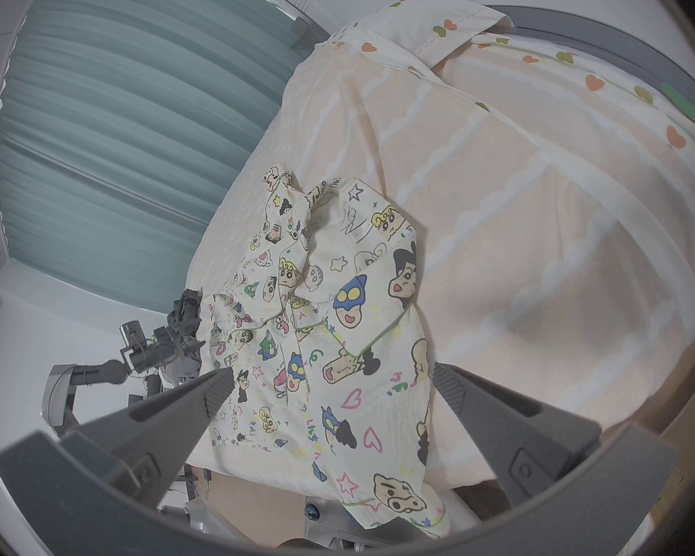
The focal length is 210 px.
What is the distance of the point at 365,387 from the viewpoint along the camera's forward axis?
0.565ft

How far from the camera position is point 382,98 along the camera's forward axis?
22.6cm

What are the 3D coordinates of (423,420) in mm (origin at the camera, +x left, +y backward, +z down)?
(-62, -151, 114)

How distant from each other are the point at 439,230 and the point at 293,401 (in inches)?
10.35

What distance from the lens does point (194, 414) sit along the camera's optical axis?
57mm

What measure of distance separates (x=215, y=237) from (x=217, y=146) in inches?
31.14

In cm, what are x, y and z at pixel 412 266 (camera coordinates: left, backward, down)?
(-5.8, -18.8, -1.0)

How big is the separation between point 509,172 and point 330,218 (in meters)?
0.218

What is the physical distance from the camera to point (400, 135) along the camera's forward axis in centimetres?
22.1

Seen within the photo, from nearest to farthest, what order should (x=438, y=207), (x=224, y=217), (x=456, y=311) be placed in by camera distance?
(x=456, y=311)
(x=438, y=207)
(x=224, y=217)

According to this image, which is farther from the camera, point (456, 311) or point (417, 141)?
point (417, 141)

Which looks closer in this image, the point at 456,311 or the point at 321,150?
the point at 456,311

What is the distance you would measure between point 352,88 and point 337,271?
0.271m

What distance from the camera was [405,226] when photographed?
200 mm

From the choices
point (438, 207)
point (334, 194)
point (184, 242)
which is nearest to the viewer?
point (438, 207)

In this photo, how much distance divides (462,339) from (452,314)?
0.84 inches

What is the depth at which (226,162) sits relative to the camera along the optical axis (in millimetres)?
1309

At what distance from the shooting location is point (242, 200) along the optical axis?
0.782m

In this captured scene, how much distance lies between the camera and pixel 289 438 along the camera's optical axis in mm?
241

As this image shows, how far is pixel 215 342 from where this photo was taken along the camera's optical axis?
1.643ft

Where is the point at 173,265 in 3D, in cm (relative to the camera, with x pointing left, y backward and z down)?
(174.2, -173.7, -10.5)

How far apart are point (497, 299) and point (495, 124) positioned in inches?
6.38
